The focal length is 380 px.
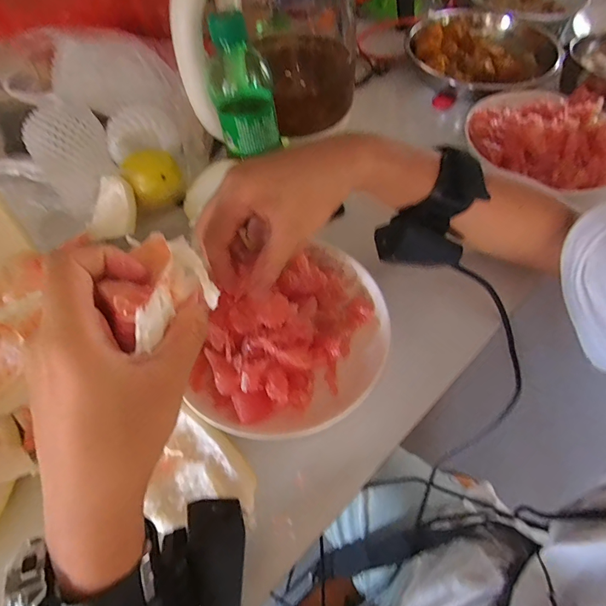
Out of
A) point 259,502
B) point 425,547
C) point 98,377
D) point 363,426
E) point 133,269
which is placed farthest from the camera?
point 425,547

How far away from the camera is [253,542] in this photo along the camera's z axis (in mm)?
251

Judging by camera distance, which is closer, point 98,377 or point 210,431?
point 98,377

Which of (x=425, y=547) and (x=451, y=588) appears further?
(x=425, y=547)

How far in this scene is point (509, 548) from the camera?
1.270 feet

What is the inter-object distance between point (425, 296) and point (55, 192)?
1.239ft

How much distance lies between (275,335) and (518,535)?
1.150 ft

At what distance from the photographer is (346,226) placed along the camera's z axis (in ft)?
1.347

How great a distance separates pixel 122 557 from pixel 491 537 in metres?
0.386

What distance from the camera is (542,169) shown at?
1.271ft

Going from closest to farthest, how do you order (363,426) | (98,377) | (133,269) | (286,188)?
(98,377), (133,269), (286,188), (363,426)

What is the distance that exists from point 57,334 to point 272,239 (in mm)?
131

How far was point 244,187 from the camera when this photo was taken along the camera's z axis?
226mm

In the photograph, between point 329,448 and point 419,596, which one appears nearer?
point 329,448

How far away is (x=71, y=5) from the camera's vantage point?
0.474 m

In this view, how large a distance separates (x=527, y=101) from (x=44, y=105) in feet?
1.711

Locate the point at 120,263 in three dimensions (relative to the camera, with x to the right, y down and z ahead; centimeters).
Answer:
(-8.7, -1.9, 18.2)

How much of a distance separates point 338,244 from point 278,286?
0.140 meters

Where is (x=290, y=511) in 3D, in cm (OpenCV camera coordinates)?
(-0.9, 14.5, 26.5)

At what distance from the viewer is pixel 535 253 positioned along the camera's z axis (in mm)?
308

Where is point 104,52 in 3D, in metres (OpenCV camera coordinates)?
(-0.206, -0.260, 0.391)

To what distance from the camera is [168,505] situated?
0.248 metres

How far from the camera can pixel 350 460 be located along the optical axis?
0.941 ft
